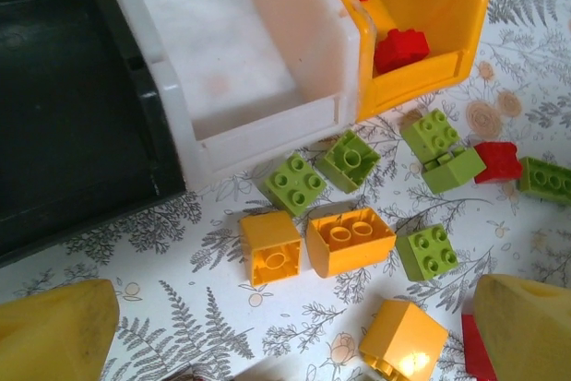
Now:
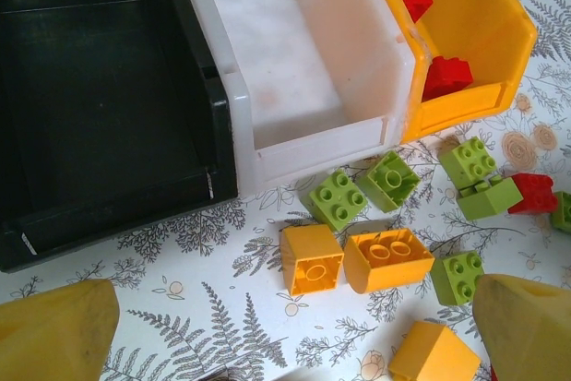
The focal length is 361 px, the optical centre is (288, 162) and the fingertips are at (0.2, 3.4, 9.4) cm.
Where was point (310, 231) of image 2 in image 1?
[267, 219]
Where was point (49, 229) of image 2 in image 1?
out of view
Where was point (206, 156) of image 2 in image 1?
[150, 151]
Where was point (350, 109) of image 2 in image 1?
[305, 90]
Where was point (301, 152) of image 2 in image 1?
[249, 139]
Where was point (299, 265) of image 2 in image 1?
[257, 254]
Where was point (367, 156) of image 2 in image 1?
[323, 137]
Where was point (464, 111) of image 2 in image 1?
[421, 83]
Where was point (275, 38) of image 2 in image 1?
[222, 23]
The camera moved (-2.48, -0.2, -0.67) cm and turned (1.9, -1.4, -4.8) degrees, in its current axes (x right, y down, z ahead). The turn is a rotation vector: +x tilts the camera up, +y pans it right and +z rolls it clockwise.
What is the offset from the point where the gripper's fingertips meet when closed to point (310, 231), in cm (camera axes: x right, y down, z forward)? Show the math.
In image 1: (267, 219)
Lens distortion: small
Corrected for the turn = (267, 219) rotated by (-1.9, 1.4, 4.8) degrees = (271, 230)
Parallax in x = 271 − 310 = -39 px
Pixels from centre = 271 − 288 = -17 px
Depth = (focal length × move right − pixels from centre × move ahead) / parallax = (361 × (-2.48) − (-17) × (-0.67)) / (-39) = (-895.28 − 11.39) / (-39) = -906.67 / (-39) = 23.2 cm
Right of the camera = (x − centre x) × depth / focal length = (310 − 288) × 23.2 / 361 = 1.4 cm
Down from the camera = (y − centre y) × depth / focal length = (231 − 162) × 23.2 / 361 = 4.4 cm
From the fingertips = (right, down, depth) − fingertips = (1.4, 4.4, 23.2) − (0.2, 3.4, 9.4) = (1.2, 1.0, 13.8) cm
If I closed now, would that point be between the fingertips? no
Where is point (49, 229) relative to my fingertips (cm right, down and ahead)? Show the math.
In image 1: out of view, so can't triangulate
Depth by eye ≈ 17.0 cm
Right of the camera ≈ -11.4 cm
Down from the camera ≈ 3.2 cm
From the fingertips = (right, down, depth) − fingertips = (-11.4, 3.2, 17.0) − (0.2, 3.4, 9.4) = (-11.6, -0.2, 7.6) cm
If I closed now, would that point be between the fingertips? no
